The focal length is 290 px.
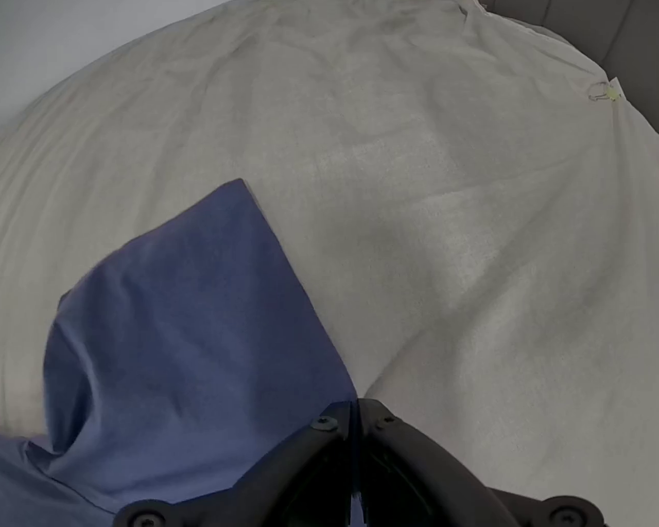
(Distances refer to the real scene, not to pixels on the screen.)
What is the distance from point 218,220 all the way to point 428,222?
0.376 ft

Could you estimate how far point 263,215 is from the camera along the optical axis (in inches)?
6.29

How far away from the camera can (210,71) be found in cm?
26.3

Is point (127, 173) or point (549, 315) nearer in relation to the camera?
point (549, 315)

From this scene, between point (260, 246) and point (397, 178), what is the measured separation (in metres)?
0.09

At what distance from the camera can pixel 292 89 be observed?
22.1 centimetres

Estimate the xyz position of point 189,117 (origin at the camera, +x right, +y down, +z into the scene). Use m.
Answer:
(-0.123, -0.126, 0.218)

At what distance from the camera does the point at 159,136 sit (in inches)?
8.26

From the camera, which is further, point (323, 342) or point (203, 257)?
point (203, 257)

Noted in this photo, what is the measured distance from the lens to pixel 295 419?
0.11 metres

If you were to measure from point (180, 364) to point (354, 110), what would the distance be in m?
0.20

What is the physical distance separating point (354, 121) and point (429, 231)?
10.2 centimetres

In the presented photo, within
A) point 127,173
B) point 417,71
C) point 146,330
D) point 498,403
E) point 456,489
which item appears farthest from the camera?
point 417,71

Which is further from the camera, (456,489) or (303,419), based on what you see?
(303,419)

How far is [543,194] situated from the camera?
6.02 inches

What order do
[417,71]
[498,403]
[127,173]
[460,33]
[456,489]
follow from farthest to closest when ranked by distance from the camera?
[460,33] → [417,71] → [127,173] → [498,403] → [456,489]

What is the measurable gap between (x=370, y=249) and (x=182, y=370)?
0.362 ft

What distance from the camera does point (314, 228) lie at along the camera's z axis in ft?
0.50

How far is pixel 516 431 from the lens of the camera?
0.10 m

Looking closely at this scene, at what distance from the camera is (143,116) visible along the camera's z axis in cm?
23.4

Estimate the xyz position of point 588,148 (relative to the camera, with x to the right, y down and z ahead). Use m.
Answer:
(0.220, -0.105, 0.173)

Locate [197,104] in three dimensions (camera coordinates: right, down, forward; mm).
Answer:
(-123, -145, 227)

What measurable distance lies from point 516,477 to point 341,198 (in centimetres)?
17.0
